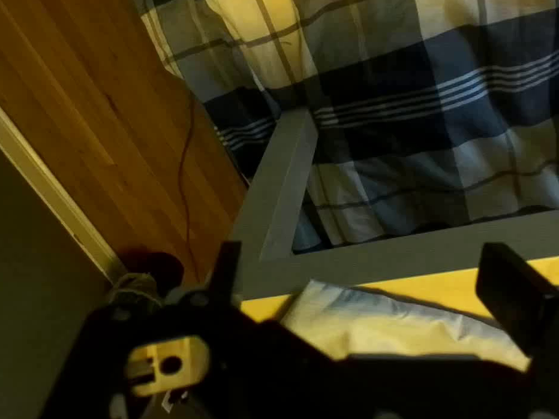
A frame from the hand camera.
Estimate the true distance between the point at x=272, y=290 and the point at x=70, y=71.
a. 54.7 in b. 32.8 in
a.
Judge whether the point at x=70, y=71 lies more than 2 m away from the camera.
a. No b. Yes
a.
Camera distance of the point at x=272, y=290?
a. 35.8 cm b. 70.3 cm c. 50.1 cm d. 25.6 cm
a.
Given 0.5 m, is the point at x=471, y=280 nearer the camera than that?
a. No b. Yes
b.
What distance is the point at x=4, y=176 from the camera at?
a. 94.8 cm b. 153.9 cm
b.
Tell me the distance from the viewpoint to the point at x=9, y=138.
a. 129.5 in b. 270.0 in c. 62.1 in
c.
